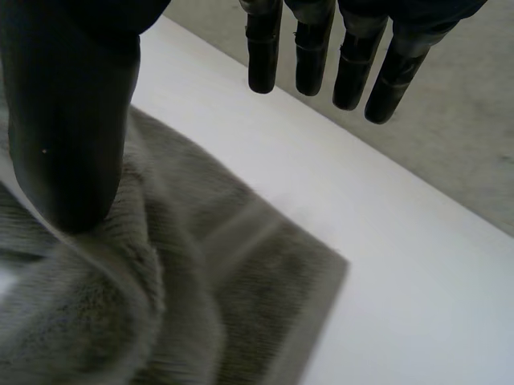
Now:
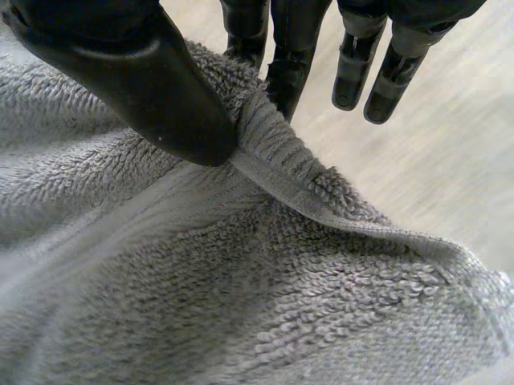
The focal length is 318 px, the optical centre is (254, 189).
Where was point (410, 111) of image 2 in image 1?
out of view
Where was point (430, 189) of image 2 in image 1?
out of view
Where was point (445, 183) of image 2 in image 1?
out of view
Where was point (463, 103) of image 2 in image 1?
out of view
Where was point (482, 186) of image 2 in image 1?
out of view
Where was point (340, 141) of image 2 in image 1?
out of view
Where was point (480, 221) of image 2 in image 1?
out of view
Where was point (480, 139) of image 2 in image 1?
out of view
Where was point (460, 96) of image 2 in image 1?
out of view
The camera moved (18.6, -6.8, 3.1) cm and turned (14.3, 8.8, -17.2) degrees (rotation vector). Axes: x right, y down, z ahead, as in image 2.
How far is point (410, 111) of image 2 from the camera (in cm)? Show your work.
Match in image 1: out of view, so can't triangulate
Depth ≈ 52.9 cm
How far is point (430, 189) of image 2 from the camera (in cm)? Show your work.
Match in image 1: out of view, so can't triangulate
Depth ≈ 51.1 cm
